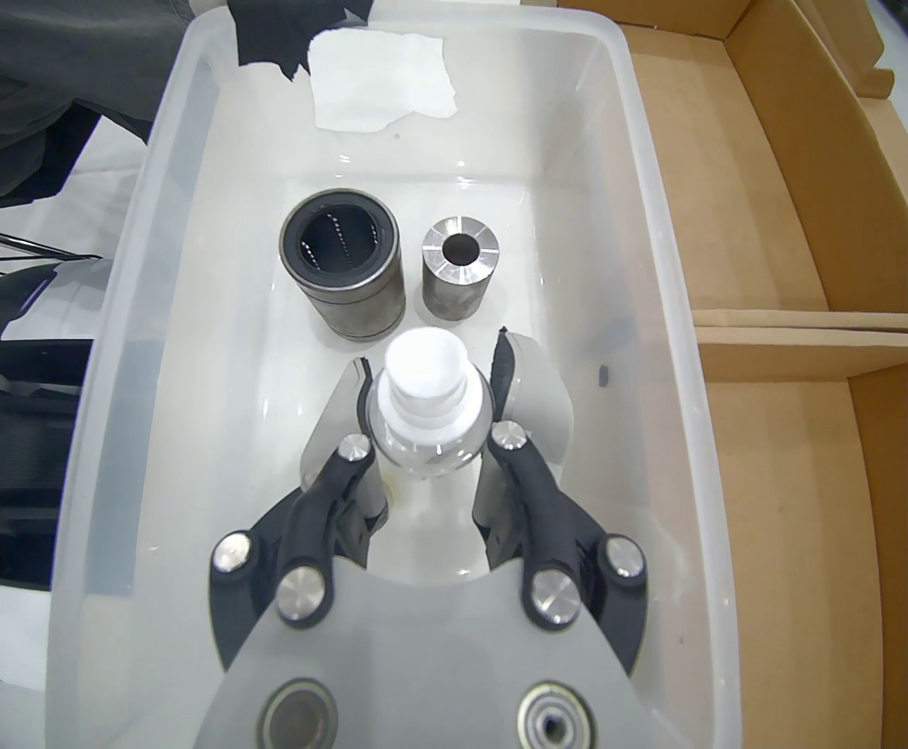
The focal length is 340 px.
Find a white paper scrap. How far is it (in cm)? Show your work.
Location: (384, 77)
Edges: (375, 30), (387, 126)
Size in pixels = sqrt((387 - 375)**2 + (126 - 30)**2) = 97 px
Real size ~ 4.6 cm
Depth = focal length * real size / size in pixels = 340 * 4.6 / 97 = 16.1 cm
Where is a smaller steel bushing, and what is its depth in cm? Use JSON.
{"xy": [461, 264], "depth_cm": 17.9}
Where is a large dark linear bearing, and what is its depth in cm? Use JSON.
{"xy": [344, 274], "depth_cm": 14.1}
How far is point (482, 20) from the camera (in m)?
0.146
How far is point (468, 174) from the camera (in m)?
0.231
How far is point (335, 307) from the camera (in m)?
0.153
